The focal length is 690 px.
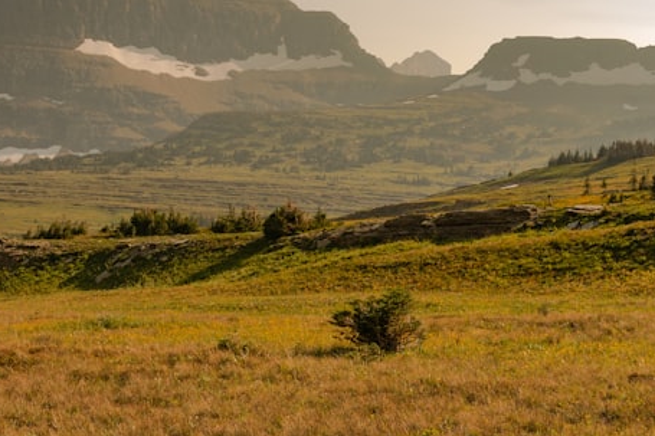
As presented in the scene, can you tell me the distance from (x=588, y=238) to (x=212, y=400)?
118 ft

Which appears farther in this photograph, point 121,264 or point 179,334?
point 121,264

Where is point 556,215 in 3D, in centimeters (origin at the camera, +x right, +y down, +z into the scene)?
(1905, -31, 5673)

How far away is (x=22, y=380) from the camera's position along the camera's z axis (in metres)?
19.4

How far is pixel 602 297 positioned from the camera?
36440mm

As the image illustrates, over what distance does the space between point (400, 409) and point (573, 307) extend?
1966 centimetres

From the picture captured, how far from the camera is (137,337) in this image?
2710 centimetres

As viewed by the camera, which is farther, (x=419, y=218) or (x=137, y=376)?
(x=419, y=218)

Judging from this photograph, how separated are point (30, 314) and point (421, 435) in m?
31.0

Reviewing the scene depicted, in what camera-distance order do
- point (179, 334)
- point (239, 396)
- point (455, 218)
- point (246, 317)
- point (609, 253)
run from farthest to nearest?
point (455, 218) → point (609, 253) → point (246, 317) → point (179, 334) → point (239, 396)

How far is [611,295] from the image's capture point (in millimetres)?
36694

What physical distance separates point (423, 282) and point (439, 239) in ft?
37.5

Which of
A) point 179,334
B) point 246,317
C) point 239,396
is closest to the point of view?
point 239,396

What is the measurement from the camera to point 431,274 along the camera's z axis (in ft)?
152

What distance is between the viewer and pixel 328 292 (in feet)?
145

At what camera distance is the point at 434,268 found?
47090mm

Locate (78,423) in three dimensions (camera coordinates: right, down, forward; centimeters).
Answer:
(-523, 426, 1550)

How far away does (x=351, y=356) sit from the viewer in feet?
71.1

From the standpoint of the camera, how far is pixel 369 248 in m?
55.9

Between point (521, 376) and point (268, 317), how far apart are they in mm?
17890

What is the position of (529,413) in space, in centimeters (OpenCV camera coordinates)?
(410, 390, 1441)

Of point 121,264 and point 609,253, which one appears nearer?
point 609,253

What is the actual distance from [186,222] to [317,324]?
53.5 metres
